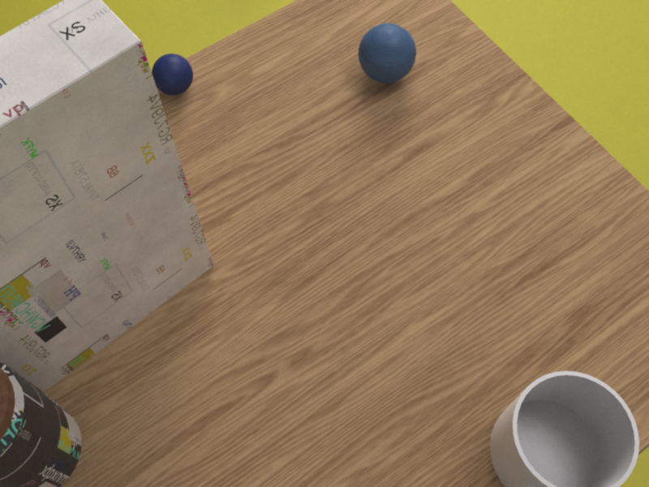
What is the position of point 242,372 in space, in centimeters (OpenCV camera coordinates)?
(-6.7, 10.7, 60.0)

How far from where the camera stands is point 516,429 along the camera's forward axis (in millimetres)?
505

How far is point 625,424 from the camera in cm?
51.8

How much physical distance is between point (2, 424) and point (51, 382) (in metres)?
0.154

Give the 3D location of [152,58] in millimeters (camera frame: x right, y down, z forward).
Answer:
(-426, -458, 1804)

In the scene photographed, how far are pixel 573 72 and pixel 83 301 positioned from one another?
155.5cm

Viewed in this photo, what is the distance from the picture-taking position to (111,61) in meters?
0.379

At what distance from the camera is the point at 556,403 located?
0.585 m

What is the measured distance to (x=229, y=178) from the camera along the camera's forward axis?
682 millimetres

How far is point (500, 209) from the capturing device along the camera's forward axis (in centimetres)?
66.8

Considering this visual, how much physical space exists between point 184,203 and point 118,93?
0.142 metres

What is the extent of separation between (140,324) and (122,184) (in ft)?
0.623

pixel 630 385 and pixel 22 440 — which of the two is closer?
pixel 22 440

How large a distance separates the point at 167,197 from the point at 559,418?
0.351 metres

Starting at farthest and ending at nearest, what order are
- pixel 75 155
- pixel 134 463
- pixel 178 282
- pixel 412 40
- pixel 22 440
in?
pixel 412 40, pixel 178 282, pixel 134 463, pixel 22 440, pixel 75 155

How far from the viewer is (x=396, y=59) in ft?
2.256

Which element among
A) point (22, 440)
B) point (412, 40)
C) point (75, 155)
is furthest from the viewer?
point (412, 40)

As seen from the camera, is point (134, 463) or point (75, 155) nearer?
point (75, 155)

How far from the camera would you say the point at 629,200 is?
67.3 centimetres

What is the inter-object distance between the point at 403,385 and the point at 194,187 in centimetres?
26.5

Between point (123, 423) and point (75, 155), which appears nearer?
point (75, 155)

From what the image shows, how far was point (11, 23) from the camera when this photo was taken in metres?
1.853

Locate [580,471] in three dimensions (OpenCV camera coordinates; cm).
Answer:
(19.8, 17.6, 56.2)
